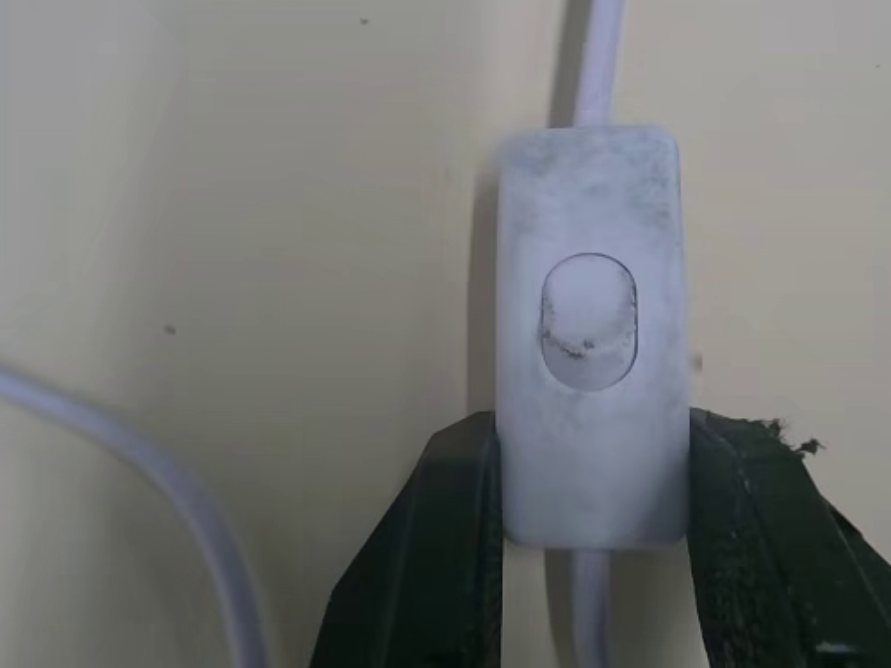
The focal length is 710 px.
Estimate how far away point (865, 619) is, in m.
0.061
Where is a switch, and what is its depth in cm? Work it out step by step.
Location: (592, 385)
Edge pixels: (588, 253), (588, 391)
Size in the image = 391 − 253 = 138 px
True size ≈ 1.7 cm
Depth = focal length × true size ÷ size in the image = 710 × 1.7 ÷ 138 = 8.7 cm
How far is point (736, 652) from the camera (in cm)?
7.2
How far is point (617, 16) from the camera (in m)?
0.107
